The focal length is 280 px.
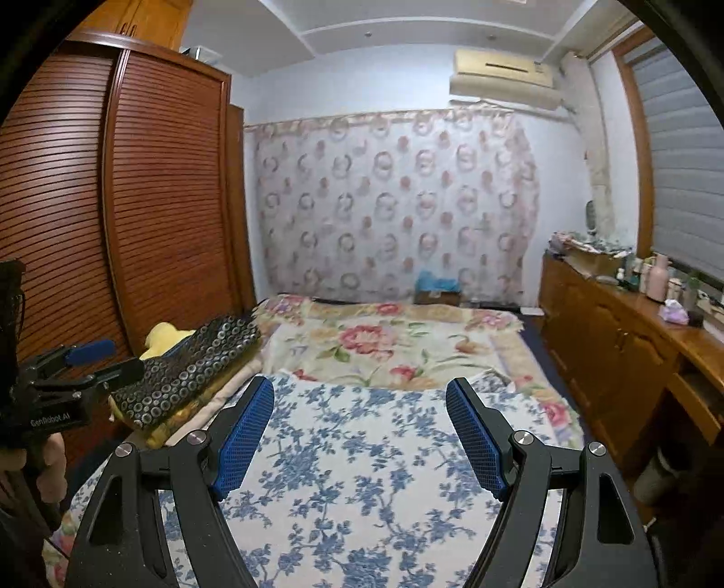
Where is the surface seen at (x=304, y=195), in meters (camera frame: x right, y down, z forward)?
(-0.474, -0.863, 2.073)

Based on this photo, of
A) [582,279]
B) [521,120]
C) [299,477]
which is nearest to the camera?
[299,477]

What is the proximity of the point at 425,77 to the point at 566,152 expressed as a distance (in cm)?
118.0

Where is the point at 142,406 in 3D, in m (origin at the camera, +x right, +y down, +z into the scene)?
(-0.364, 0.166, 0.331)

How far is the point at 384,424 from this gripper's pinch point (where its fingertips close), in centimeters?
29.7

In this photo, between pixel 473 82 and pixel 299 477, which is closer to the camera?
pixel 299 477

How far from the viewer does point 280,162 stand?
200.9cm

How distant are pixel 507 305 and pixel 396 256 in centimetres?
91.1

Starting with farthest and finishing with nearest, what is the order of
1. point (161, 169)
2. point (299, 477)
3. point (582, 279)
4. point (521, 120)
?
point (521, 120)
point (582, 279)
point (161, 169)
point (299, 477)

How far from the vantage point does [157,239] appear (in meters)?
0.870

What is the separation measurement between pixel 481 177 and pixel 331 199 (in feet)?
3.670

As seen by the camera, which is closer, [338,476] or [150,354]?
[338,476]

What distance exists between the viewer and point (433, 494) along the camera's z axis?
26.9 cm

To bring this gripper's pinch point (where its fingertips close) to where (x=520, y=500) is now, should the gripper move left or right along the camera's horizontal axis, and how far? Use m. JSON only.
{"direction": "right", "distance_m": 0.039}

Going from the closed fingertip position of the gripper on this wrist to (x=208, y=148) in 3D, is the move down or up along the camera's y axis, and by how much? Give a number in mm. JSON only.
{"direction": "up", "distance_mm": 787}

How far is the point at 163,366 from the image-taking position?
45.7 centimetres

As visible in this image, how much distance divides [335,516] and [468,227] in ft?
6.388

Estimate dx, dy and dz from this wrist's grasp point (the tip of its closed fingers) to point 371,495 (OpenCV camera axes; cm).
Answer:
(0.6, 18.5, 14.7)

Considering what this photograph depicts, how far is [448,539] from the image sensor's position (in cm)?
21.0

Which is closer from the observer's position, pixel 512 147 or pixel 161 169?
pixel 161 169

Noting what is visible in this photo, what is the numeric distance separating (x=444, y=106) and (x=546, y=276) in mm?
1422

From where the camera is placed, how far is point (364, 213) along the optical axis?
2.020m

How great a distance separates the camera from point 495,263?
1873 millimetres

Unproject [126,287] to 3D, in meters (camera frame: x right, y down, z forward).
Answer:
(-0.861, -0.062, 0.748)

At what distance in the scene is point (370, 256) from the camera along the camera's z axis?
83.34 inches

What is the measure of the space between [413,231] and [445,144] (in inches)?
27.38

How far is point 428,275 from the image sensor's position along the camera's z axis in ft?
6.704
